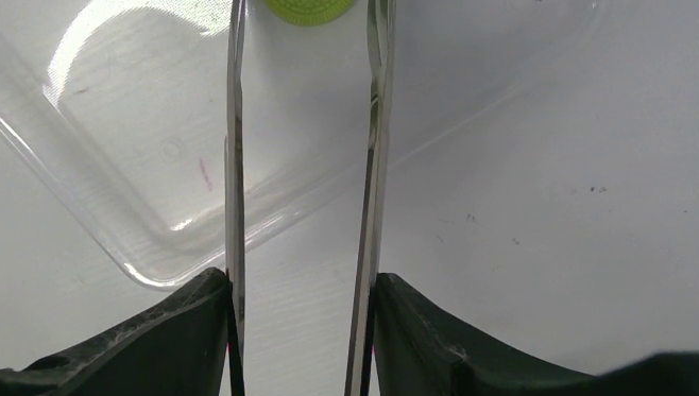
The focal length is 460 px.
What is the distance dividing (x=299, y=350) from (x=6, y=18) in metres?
0.22

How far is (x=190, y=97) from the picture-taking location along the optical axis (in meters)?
0.21

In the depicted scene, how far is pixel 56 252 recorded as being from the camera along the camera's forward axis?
0.23 meters

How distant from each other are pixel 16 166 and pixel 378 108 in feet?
0.58

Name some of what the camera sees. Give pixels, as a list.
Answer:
- clear plastic tray [126, 105]

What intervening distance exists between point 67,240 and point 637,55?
0.29m

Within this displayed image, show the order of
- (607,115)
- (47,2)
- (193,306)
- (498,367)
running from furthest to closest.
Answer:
1. (607,115)
2. (47,2)
3. (193,306)
4. (498,367)

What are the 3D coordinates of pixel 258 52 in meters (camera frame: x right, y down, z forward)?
(-0.041, -0.064, 0.203)

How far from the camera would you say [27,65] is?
0.19 m

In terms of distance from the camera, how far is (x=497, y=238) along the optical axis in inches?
9.79

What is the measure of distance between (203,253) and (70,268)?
0.07 m

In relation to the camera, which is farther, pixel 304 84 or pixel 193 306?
pixel 304 84

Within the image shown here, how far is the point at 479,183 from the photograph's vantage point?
23.6 cm

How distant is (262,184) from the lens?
0.737ft

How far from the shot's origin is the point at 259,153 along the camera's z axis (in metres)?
0.22

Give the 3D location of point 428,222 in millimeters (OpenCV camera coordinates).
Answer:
(40, 13, 242)

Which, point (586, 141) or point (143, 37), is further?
point (586, 141)

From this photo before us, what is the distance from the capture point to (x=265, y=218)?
232mm
